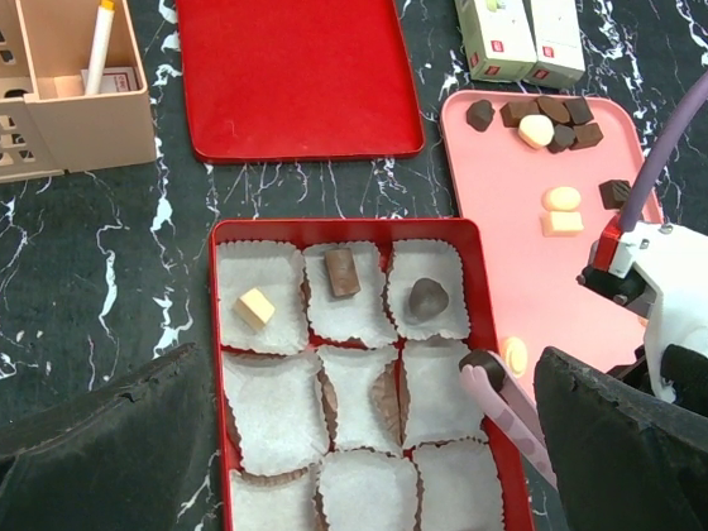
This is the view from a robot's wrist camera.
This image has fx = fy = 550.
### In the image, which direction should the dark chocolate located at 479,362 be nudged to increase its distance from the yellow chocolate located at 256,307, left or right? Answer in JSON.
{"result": "right"}

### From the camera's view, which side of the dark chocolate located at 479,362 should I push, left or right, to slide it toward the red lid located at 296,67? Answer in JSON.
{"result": "right"}

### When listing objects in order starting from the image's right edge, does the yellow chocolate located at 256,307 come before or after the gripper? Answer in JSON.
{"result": "after"}

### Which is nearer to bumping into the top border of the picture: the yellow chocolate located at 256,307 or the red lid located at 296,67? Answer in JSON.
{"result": "the red lid"}

